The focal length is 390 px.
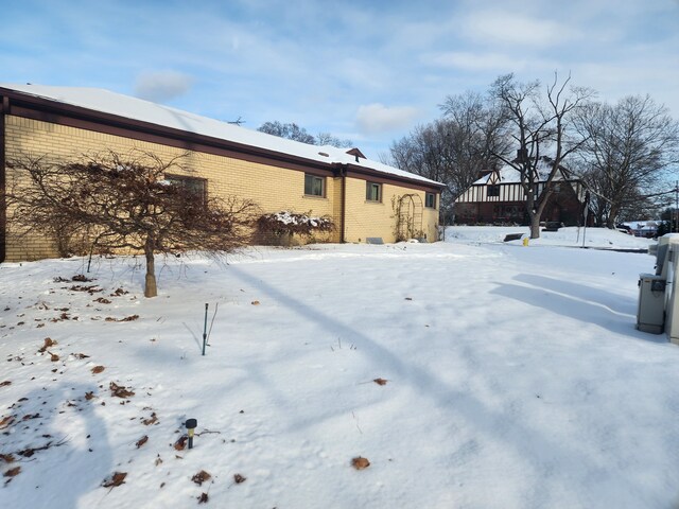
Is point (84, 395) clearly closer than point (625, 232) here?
Yes

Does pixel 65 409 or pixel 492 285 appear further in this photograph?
pixel 492 285

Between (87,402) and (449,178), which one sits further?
(449,178)

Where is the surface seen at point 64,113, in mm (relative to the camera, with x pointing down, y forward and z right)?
(-3421, 9562, -6701)

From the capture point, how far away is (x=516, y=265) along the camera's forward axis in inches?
407

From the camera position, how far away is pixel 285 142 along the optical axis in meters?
18.0

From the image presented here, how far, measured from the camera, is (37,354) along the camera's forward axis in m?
3.54

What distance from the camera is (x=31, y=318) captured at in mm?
4570

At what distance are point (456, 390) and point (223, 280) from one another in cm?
504

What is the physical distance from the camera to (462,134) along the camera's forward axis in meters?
44.8

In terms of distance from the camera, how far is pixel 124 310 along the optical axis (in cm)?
506

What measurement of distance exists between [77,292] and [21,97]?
5.96 meters

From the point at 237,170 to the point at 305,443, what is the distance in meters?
12.5

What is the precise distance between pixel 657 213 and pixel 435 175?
25339mm

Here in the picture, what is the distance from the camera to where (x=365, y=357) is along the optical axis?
364cm

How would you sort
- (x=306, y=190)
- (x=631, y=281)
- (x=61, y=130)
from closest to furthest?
(x=631, y=281) → (x=61, y=130) → (x=306, y=190)

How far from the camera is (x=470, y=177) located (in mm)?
45719

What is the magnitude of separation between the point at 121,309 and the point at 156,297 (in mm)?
626

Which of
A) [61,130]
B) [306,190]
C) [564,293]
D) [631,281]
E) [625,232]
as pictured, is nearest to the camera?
[564,293]

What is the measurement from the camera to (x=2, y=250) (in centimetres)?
888

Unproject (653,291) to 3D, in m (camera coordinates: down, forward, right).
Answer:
(0.40, 4.25, 3.39)

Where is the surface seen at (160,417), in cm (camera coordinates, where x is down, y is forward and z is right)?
(109, 262, -119)

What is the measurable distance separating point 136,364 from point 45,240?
797cm
